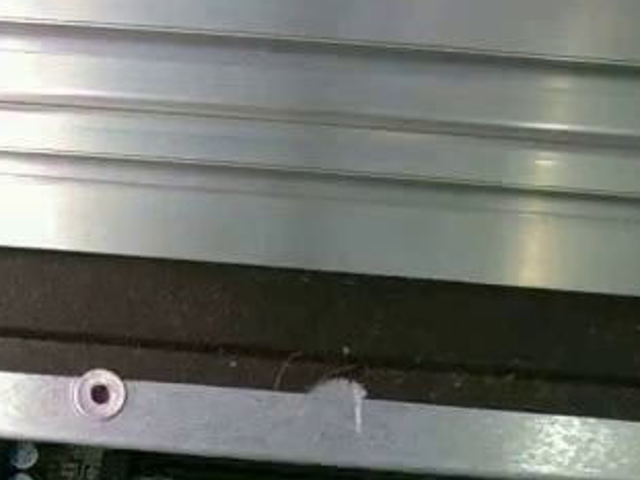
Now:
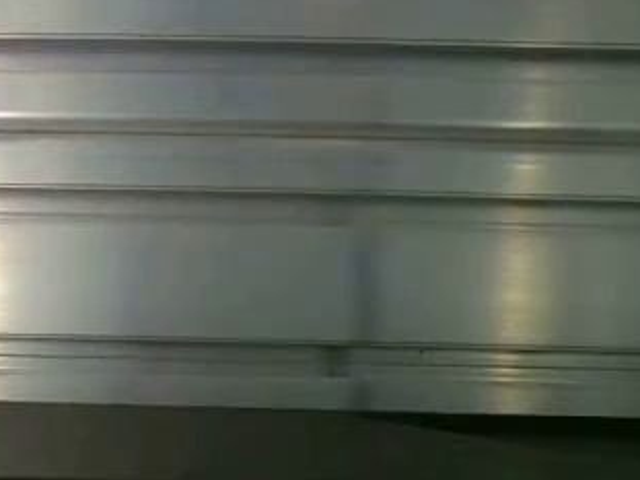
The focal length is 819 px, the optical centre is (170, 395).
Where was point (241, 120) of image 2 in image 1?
[336, 104]
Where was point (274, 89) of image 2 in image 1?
[364, 81]
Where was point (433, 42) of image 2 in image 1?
[491, 50]
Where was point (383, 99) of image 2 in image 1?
[450, 93]
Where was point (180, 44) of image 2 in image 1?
[290, 40]
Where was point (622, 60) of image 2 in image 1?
[638, 73]
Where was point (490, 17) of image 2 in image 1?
[537, 33]
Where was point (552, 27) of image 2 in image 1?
[585, 44]
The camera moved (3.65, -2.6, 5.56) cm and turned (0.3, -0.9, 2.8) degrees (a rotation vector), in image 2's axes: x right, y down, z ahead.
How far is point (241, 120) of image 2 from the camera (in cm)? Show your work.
In image 1: (336, 104)
Lens distortion: small
Without the rotation = (336, 104) rotated by (-0.3, 0.9, -2.8) degrees = (335, 100)
Disparity in x = 335 - 241 = 94 px
Pixels from centre = 335 - 170 = 165 px
Depth = (focal length * move right - pixels from centre * move ahead) / disparity = (819 * 3.65 - 165 * 5.56) / 94 = (2989.35 - 917.4) / 94 = 2071.95 / 94 = 22.0 cm
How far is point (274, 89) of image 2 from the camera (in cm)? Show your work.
In image 1: (364, 81)
Lens distortion: small
Without the rotation = (364, 81) rotated by (-0.3, 0.9, -2.8) degrees = (362, 75)
Disparity in x = 362 - 274 = 88 px
Pixels from centre = 362 - 170 = 192 px
Depth = (focal length * move right - pixels from centre * move ahead) / disparity = (819 * 3.65 - 192 * 5.56) / 88 = (2989.35 - 1067.52) / 88 = 1921.83 / 88 = 21.8 cm
